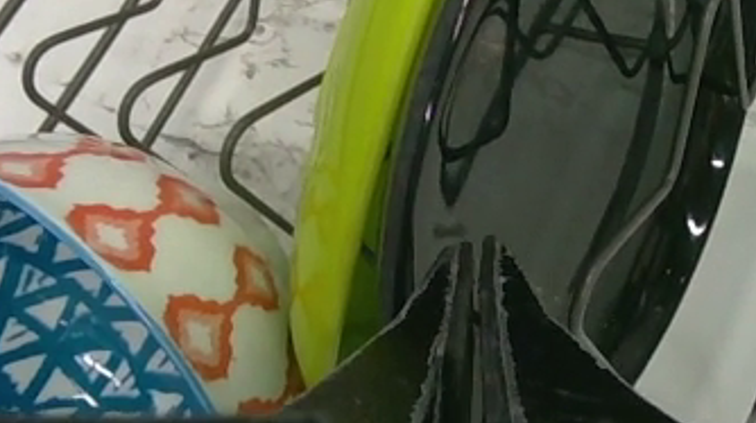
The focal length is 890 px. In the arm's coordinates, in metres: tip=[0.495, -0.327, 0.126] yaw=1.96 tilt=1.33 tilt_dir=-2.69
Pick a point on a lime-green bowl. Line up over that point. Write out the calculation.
Lime-green bowl: at (401, 28)
Spot straight below the gripper: (476, 265)
Offset right in the picture ≈ -0.002 m
Offset up in the picture ≈ 0.024 m
Picture right, in the arm's axes = (cos(yaw), sin(yaw)) = (cos(1.96), sin(1.96)) = (-0.379, 0.925)
Picture up, in the arm's axes = (-sin(yaw), cos(yaw)) = (-0.925, -0.379)
Move = offset right × picture right + offset up × picture up = -0.002 × (-0.379, 0.925) + 0.024 × (-0.925, -0.379) = (-0.021, -0.011) m
New position = tip + move = (0.495, -0.327) + (-0.021, -0.011) = (0.474, -0.338) m
Distance to move = √((-0.021)² + (-0.011)²) = 0.024 m
Lined up before the move (within 0.02 m)? 0.024 ≥ 0.02, so no
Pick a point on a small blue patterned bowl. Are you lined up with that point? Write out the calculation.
Small blue patterned bowl: at (21, 288)
Spot straight below the gripper: (476, 265)
Offset right in the picture ≈ -0.138 m
Offset up in the picture ≈ 0.021 m (measured in the arm's xy plane; from this camera angle, the point appears below the landing spot)
Picture right, in the arm's axes = (cos(yaw), sin(yaw)) = (cos(1.96), sin(1.96)) = (-0.379, 0.925)
Picture up, in the arm's axes = (-sin(yaw), cos(yaw)) = (-0.925, -0.379)
Move = offset right × picture right + offset up × picture up = -0.138 × (-0.379, 0.925) + 0.021 × (-0.925, -0.379) = (0.033, -0.136) m
New position = tip + move = (0.495, -0.327) + (0.033, -0.136) = (0.528, -0.463) m
Distance to move = √(0.033² + (-0.136)²) = 0.140 m
Lined up (within 0.02 m)? 0.140 ≥ 0.02, so no
